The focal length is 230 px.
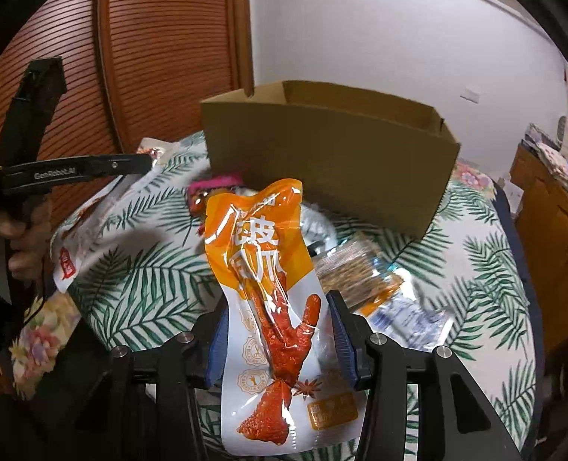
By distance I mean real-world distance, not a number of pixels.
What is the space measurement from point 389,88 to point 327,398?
6.736 ft

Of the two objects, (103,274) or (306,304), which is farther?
(103,274)

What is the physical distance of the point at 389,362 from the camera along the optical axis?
62 millimetres

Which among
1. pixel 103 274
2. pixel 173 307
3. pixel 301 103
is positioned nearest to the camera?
pixel 173 307

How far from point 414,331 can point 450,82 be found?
2.024 metres

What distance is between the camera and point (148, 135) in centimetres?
73.6

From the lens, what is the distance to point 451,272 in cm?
20.0

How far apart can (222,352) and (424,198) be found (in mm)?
220

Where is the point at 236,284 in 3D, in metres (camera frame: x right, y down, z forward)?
(-0.025, 0.028, 0.115)

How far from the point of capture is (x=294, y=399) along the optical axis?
86 mm

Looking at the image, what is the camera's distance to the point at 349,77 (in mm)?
1574

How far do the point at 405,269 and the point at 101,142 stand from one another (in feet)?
3.057

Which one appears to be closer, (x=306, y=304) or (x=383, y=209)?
(x=306, y=304)

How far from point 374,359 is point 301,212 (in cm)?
17.6

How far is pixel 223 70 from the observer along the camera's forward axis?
94.3 cm

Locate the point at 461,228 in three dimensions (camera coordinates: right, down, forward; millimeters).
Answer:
(249, -4, 251)

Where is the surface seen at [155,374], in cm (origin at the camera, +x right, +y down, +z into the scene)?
(-4.5, 5.0, 6.0)

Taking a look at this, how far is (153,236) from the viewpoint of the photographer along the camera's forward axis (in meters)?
0.248

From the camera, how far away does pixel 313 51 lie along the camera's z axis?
1.532m

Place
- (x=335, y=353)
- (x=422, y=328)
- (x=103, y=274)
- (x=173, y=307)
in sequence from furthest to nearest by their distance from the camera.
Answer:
(x=103, y=274) > (x=173, y=307) > (x=422, y=328) > (x=335, y=353)

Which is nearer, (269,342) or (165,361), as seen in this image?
(165,361)

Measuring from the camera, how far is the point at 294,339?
10.1cm

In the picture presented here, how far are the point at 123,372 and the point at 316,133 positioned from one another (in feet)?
0.769
